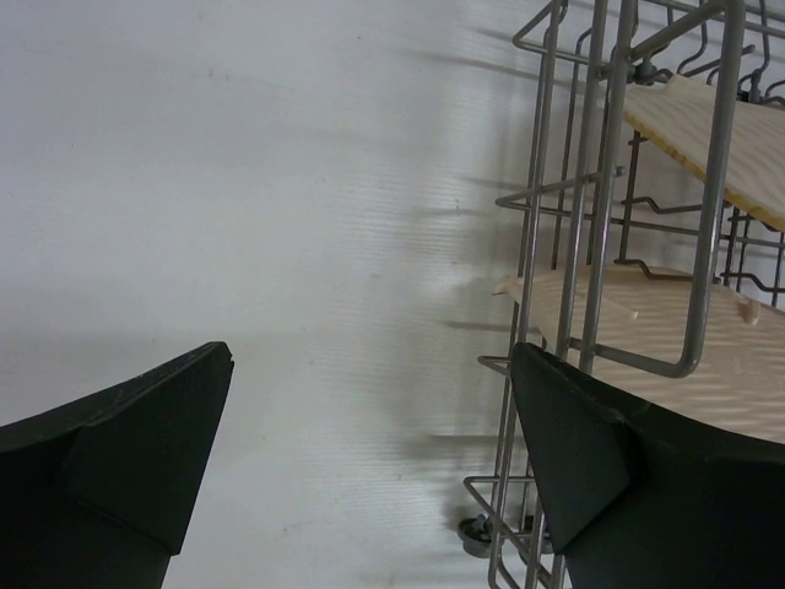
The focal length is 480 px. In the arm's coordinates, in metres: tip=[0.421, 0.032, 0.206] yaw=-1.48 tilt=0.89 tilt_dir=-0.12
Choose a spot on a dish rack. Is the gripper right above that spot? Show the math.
Dish rack: pixel (620, 66)
Where the gripper would land: (318, 317)
Offset right in the image ≈ 0.115 m
Offset up in the image ≈ 0.114 m
Image right, in the arm's axes = (cos(yaw), sin(yaw)) = (cos(-1.48), sin(-1.48)) = (0.091, -0.996)
Image up, in the arm's axes = (-sin(yaw), cos(yaw)) = (0.996, 0.091)
Move = offset right × image right + offset up × image up = 0.115 × (0.091, -0.996) + 0.114 × (0.996, 0.091) = (0.124, -0.104) m
Target = tip + move = (0.421, 0.032) + (0.124, -0.104) = (0.545, -0.072) m
Length of the move = √(0.124² + (-0.104)²) = 0.162 m
Lined up (within 0.02 m)? 0.162 ≥ 0.02, so no
